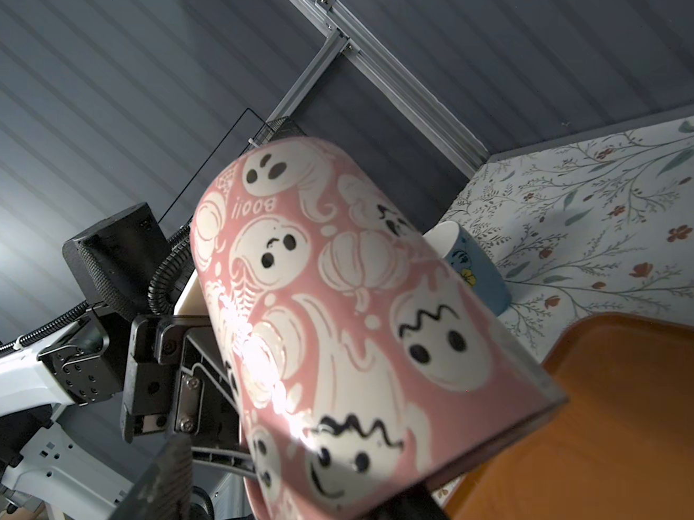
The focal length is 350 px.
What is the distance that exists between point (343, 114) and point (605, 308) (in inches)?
21.84

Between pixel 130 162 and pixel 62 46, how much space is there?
239mm

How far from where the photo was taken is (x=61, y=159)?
1.977 ft

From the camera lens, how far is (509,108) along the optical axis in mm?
653

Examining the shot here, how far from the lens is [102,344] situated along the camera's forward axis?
234 millimetres

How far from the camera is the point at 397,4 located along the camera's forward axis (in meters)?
0.614

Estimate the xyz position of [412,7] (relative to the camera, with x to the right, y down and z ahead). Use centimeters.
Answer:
(10.1, -38.6, 60.0)

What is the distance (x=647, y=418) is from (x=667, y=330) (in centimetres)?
6.4

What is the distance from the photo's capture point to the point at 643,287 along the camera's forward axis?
0.348 m

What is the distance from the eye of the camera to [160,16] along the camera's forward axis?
629 millimetres

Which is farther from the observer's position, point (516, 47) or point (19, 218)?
point (19, 218)

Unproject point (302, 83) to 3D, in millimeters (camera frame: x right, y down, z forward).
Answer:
(-94, -333, 703)

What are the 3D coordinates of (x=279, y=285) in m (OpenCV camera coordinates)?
(-0.018, 0.006, 0.089)

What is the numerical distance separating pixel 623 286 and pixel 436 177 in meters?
0.490

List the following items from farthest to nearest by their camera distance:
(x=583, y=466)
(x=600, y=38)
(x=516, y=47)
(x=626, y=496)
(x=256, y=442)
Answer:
1. (x=516, y=47)
2. (x=600, y=38)
3. (x=583, y=466)
4. (x=626, y=496)
5. (x=256, y=442)

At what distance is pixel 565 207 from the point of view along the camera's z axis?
48.4 cm

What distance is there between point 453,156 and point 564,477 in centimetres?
62.8

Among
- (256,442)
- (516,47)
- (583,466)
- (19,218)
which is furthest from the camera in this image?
(19,218)

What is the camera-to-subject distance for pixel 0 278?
0.591m

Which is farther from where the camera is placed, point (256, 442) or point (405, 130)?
point (405, 130)

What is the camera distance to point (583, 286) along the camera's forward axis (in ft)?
1.282

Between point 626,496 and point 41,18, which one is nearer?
point 626,496

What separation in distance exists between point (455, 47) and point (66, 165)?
741 mm
